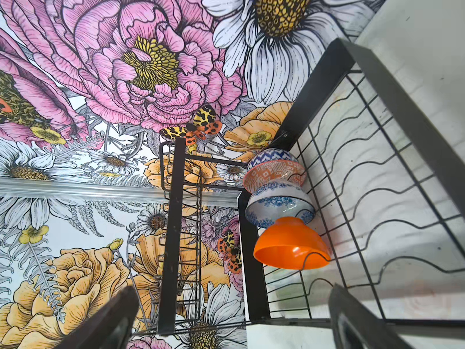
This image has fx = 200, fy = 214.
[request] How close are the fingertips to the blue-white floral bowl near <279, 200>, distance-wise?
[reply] Approximately 225 mm
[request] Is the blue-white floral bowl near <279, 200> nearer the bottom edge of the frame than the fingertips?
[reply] No
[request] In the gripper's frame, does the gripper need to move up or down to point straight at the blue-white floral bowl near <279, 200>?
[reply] Down
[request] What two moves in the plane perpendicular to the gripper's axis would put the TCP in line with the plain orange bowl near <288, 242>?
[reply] Right by 76 mm, down by 103 mm
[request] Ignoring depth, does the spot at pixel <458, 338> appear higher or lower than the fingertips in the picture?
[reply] Lower
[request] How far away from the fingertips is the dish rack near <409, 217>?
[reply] Approximately 205 mm
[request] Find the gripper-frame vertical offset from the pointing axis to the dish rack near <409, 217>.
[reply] Down by 29 mm
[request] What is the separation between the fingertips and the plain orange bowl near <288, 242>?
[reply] Approximately 194 mm
